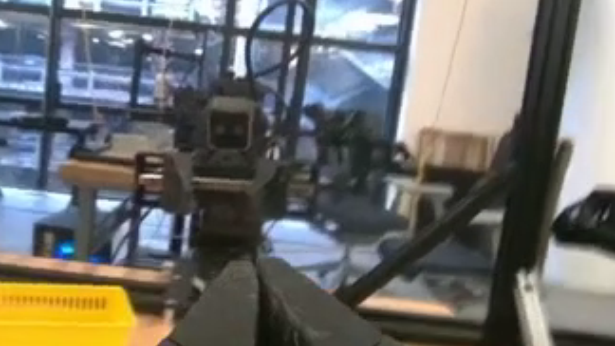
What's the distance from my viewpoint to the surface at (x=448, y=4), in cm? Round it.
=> The camera is 430 cm from the surface at (x=448, y=4).
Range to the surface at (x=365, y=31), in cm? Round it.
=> The depth is 449 cm.
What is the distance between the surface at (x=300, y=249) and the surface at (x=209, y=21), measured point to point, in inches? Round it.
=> It comes to 71 in.
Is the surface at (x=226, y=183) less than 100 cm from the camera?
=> Yes.
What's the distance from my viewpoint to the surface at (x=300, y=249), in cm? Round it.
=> 384 cm, roughly.
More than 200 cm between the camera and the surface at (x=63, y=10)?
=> Yes.
